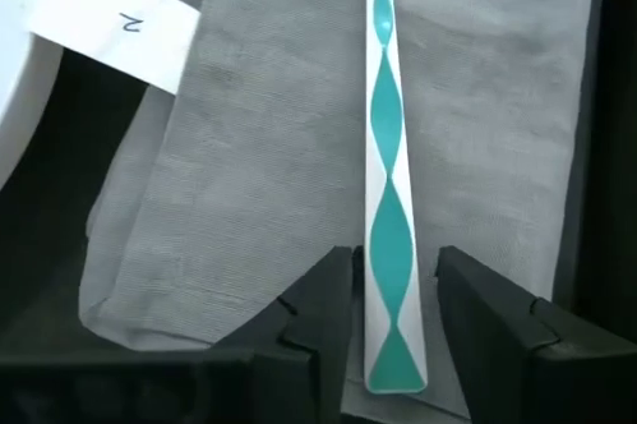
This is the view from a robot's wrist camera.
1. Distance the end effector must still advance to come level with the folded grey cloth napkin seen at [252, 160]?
Roughly 1.6 cm.
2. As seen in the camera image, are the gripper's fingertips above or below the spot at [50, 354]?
Above.
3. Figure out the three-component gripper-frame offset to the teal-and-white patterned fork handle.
Left by 0.4 cm, up by 1.4 cm and forward by 0.3 cm.
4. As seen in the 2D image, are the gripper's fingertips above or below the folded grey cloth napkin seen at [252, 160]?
Below.
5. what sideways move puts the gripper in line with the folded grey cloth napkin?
Left by 4.2 cm.
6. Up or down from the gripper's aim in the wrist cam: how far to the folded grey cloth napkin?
Up by 2.5 cm.
